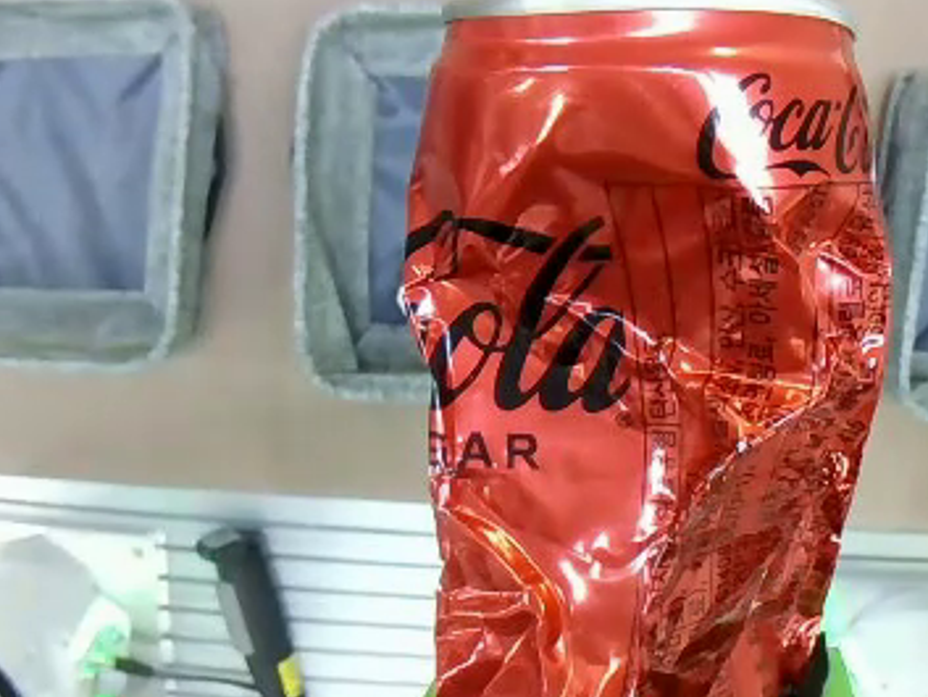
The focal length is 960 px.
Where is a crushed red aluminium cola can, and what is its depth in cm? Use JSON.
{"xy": [648, 264], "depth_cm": 9.5}
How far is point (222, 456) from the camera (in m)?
0.620
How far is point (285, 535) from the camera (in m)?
0.797
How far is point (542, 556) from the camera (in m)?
0.105
